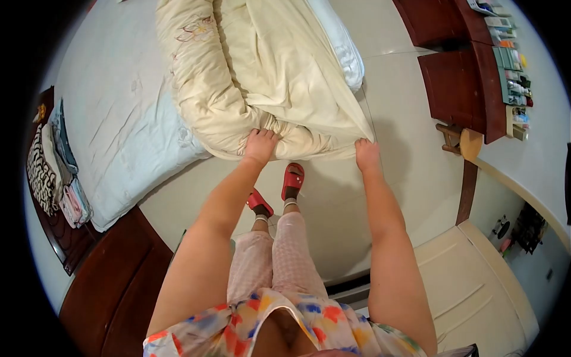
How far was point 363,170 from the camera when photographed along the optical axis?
0.524 metres

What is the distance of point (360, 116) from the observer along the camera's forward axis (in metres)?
0.508

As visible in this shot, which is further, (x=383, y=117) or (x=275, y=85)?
(x=383, y=117)

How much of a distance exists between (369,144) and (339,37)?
14.50 inches

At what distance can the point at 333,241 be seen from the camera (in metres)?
1.370

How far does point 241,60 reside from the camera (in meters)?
0.410

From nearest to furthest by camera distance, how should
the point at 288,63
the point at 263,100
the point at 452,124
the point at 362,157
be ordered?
1. the point at 288,63
2. the point at 263,100
3. the point at 362,157
4. the point at 452,124

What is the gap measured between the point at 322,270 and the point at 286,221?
101.3cm

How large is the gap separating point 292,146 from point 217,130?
0.248 meters

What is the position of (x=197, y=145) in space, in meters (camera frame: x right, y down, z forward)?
(-0.381, -0.142, 0.577)

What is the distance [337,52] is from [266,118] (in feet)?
0.984

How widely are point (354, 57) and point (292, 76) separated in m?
0.215

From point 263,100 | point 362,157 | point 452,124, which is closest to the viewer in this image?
point 263,100

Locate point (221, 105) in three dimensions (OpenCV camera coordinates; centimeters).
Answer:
(-19.8, -19.5, 38.8)

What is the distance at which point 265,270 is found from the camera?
631 millimetres

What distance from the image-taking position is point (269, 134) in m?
0.522

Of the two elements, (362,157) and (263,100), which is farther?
(362,157)

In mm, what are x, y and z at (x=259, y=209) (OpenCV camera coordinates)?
(-269, 155, 1119)

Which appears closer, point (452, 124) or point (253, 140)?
point (253, 140)

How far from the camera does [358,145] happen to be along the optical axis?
57.0 centimetres

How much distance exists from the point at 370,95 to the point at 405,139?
352mm

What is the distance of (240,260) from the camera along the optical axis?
2.161ft

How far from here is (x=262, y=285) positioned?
0.559 meters
